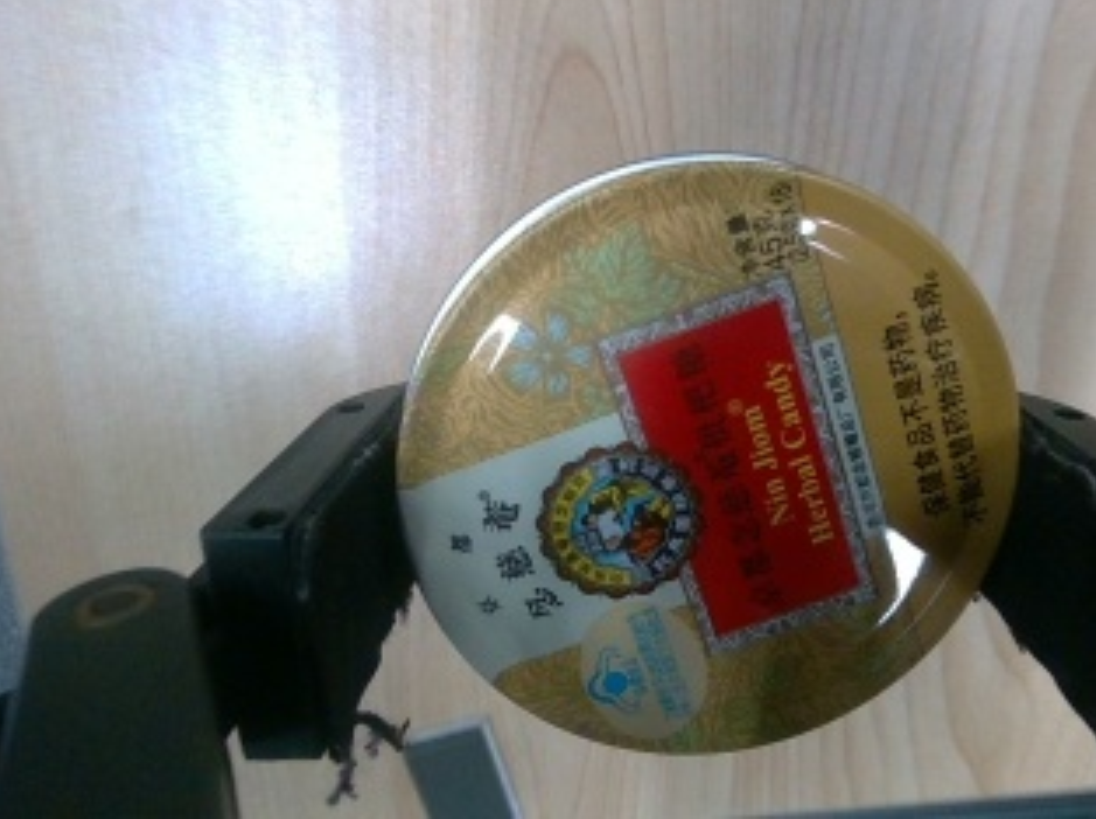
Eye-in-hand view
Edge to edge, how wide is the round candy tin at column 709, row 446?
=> 2.6 in
